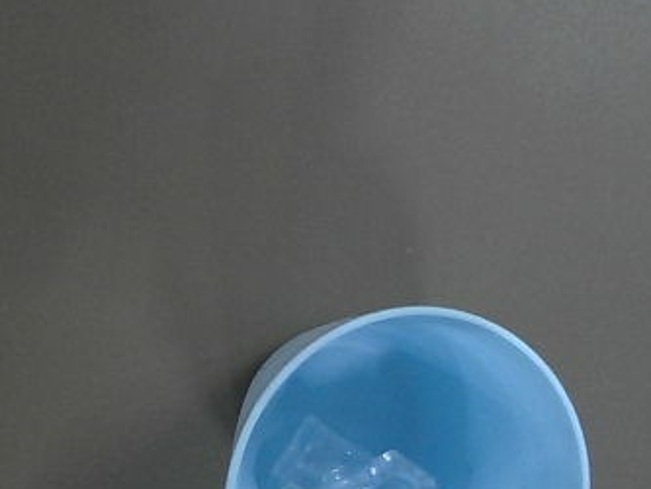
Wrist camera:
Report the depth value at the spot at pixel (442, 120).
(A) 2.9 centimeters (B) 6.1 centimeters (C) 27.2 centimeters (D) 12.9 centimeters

C

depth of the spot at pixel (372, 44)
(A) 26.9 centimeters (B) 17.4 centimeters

A

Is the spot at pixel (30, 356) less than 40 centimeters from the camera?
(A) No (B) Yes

B

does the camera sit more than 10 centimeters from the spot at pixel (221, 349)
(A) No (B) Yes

B

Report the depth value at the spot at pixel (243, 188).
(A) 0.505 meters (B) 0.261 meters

B

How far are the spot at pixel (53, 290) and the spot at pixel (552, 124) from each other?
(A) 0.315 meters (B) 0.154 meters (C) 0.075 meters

B

